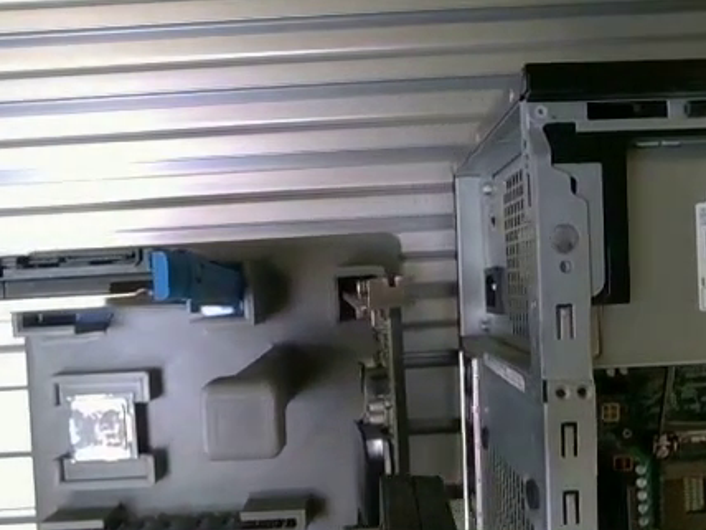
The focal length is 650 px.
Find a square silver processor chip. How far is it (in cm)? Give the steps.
Position in the image: (104, 435)
Opposite edges: (68, 427), (136, 427)
Size in pixels = 136 - 68 = 68 px
Physical size ≈ 3.7 cm
Depth = focal length * physical size / size in pixels = 650 * 3.7 / 68 = 35.4 cm
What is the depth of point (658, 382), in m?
0.36
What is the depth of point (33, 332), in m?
0.34
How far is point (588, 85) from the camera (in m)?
0.21
